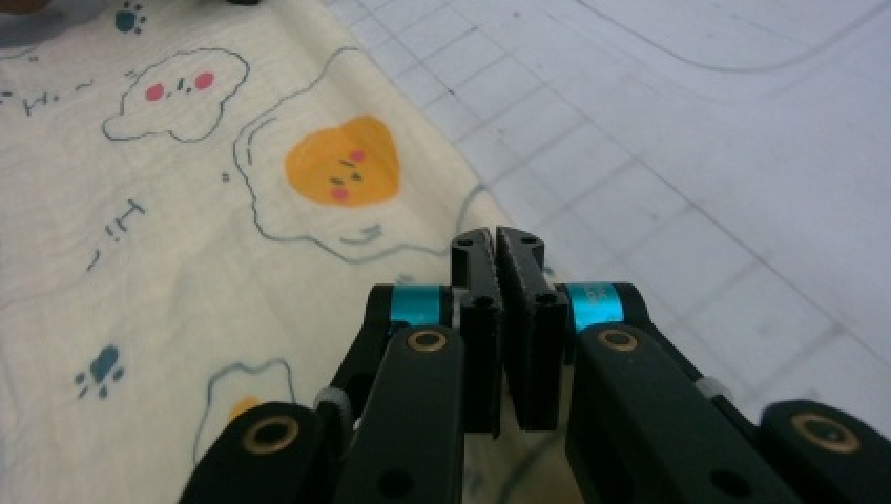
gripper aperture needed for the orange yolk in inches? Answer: Approximately 1.3 in
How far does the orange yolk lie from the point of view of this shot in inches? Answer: Approximately 5.7 in
